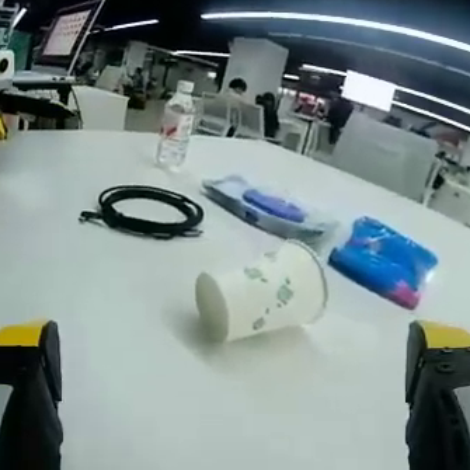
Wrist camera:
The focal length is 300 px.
Question: Suppose a bug flipped the camera feed horizontally. Would the white paper cup then show up to the right or left of the bottle at (177, 125)?
Answer: left

Question: If you slide a sheet of paper up over the printed photo from its bottom edge, which of the bottle at (177, 125) or the white paper cup gets hidden first?
Answer: the white paper cup

Question: If this shot were printed on clear film and looked at from the back, would the bottle at (177, 125) appear on the left or right of the white paper cup?
Answer: right

Question: Flicking between left and right images of a stereo camera here, which would appear to jump less: the bottle at (177, 125) or the white paper cup?
Answer: the bottle

